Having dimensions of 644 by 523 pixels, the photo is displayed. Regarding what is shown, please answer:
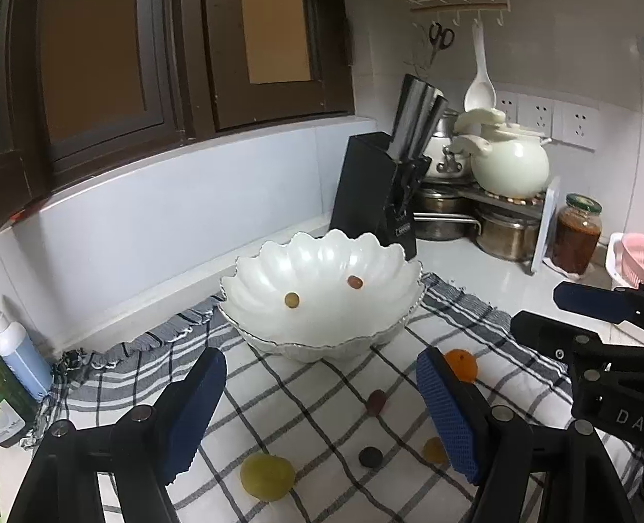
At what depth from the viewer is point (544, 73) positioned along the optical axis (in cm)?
43.6

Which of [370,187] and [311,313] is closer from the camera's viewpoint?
[311,313]

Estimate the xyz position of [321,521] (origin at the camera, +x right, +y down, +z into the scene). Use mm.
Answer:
(0, 224, 197)

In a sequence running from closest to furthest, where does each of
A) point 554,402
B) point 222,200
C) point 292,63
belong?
point 554,402
point 222,200
point 292,63

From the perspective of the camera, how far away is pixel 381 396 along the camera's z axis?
30.4cm

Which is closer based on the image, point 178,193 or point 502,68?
point 178,193

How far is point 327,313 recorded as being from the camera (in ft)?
1.464

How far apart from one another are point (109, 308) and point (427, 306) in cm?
49.9

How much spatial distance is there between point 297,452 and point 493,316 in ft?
1.081

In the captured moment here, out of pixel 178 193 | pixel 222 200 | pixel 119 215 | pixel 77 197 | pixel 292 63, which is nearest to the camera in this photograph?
pixel 77 197

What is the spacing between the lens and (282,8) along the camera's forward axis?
49.1cm

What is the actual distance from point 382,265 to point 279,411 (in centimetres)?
28.0

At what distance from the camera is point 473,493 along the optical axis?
7.78 inches

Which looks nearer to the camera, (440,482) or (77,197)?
(440,482)

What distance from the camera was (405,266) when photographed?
0.451 m

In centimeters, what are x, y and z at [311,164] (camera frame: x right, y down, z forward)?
(-2.0, -19.0, 58.6)

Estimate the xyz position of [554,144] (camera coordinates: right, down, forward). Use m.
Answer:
(0.504, -0.258, 0.495)

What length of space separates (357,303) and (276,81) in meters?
0.466

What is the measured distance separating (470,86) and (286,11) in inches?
16.42

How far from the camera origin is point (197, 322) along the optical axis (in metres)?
0.452

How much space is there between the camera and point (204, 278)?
0.493 meters

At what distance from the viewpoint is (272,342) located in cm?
32.3

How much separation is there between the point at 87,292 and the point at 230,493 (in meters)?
0.354
